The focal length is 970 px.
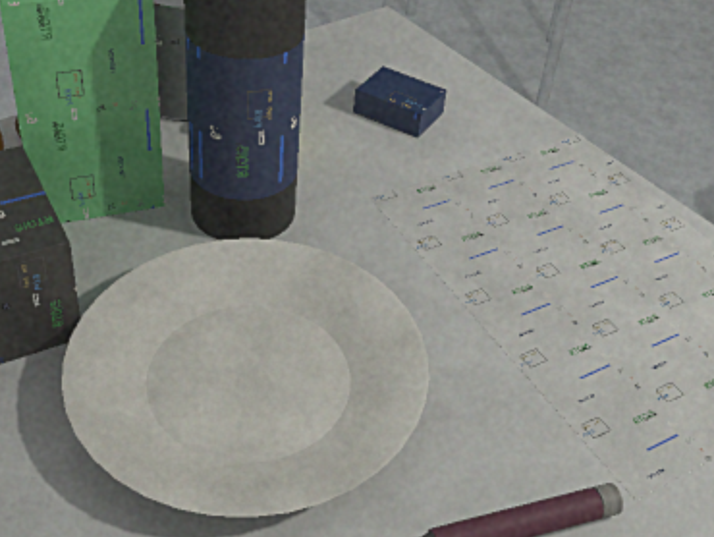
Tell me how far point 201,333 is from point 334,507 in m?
0.146

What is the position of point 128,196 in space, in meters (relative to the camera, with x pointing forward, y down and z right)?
(0.691, -0.051, -0.162)

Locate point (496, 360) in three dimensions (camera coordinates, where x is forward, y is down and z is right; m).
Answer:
(0.625, 0.058, 0.089)

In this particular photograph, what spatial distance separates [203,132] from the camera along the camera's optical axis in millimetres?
631

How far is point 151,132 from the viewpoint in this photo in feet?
2.170

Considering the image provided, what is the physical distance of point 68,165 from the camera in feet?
2.152

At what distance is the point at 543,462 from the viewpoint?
0.569 meters

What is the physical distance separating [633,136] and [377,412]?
1791mm

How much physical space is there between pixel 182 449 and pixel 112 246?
0.183 metres

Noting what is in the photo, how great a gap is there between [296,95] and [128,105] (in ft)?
0.369

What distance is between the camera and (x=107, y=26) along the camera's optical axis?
597 millimetres

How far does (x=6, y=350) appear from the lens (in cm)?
58.6

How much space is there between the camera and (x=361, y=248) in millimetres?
693

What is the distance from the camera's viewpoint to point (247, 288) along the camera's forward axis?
0.643 meters
